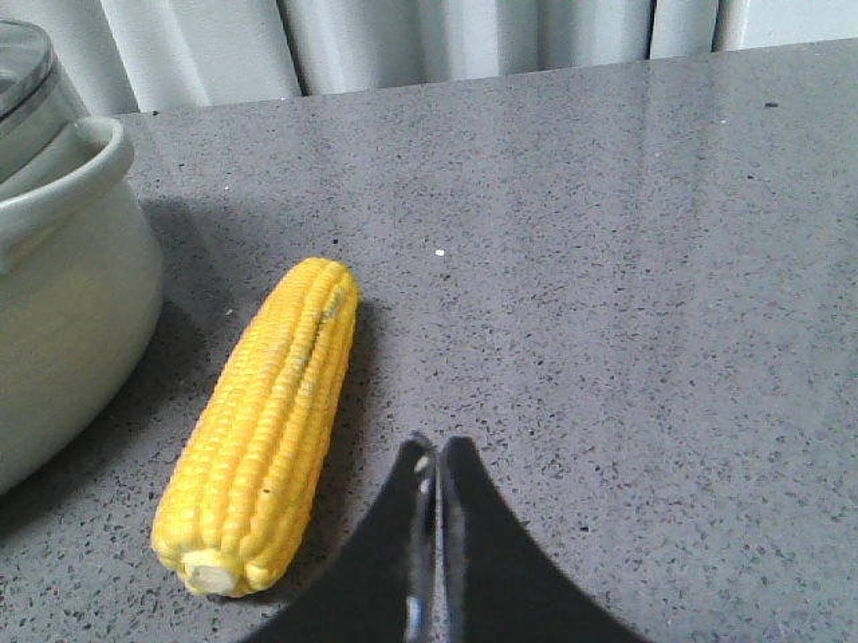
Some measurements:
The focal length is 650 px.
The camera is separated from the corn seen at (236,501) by 8.1 in.
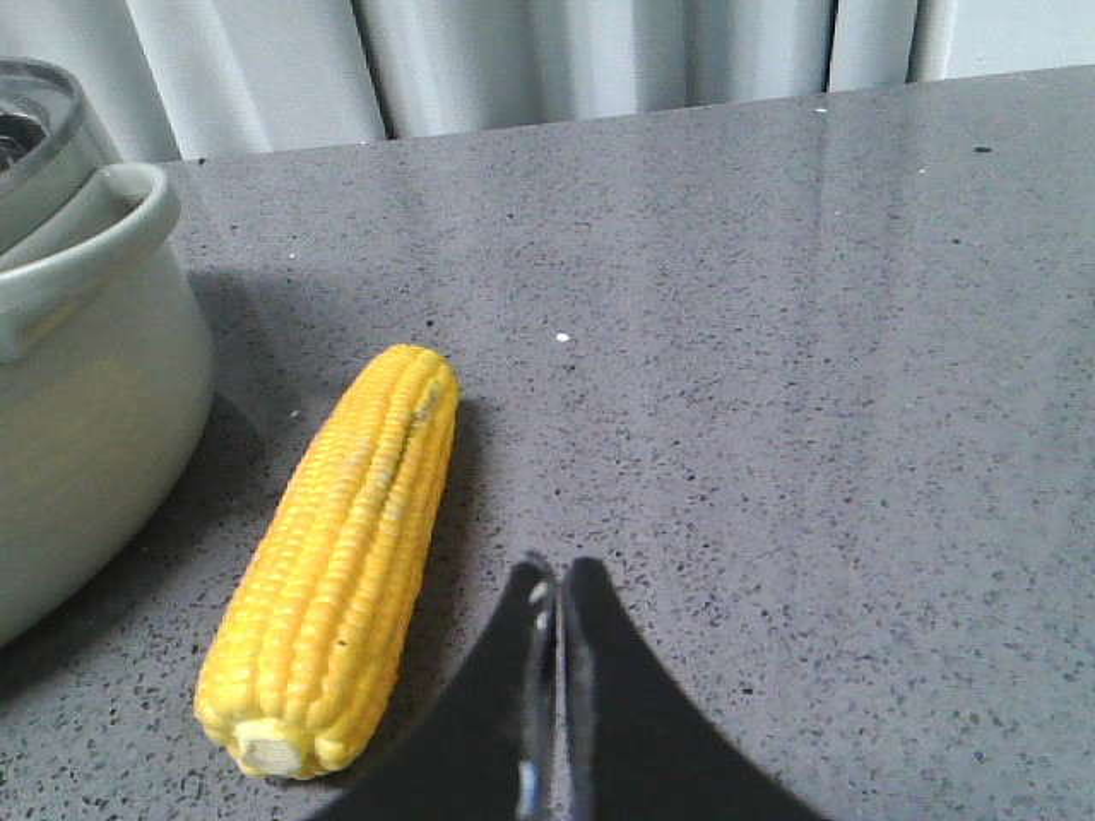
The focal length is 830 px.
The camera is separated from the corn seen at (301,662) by 8.0 in.
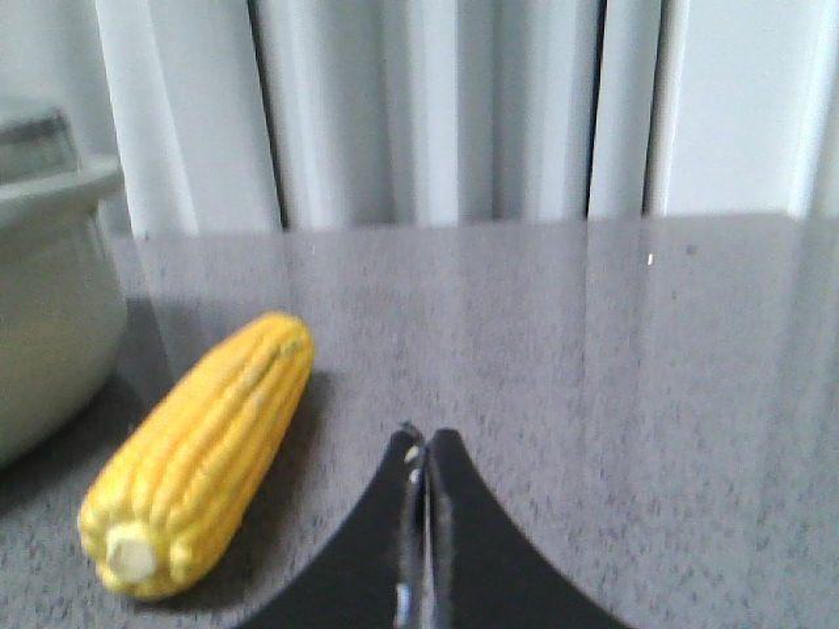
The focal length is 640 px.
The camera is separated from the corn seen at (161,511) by 7.7 in.
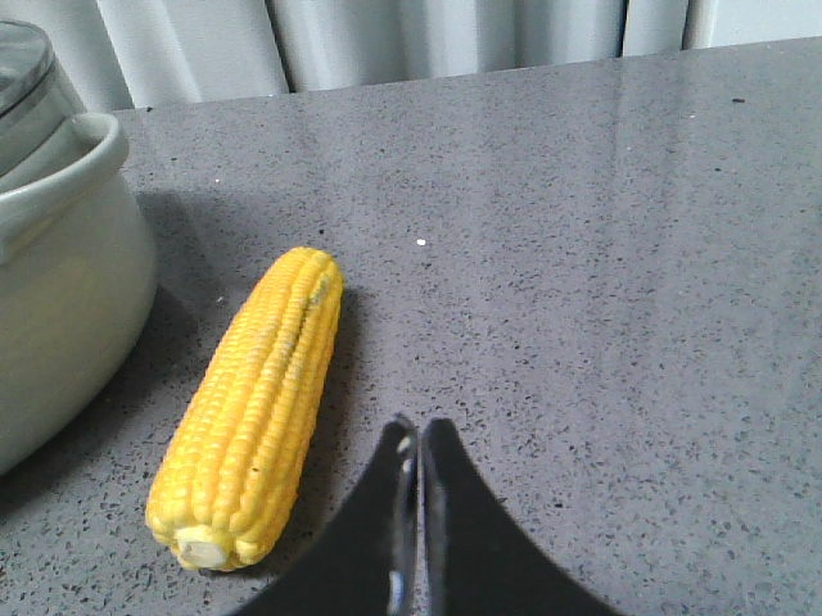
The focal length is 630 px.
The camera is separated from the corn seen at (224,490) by 8.0 in.
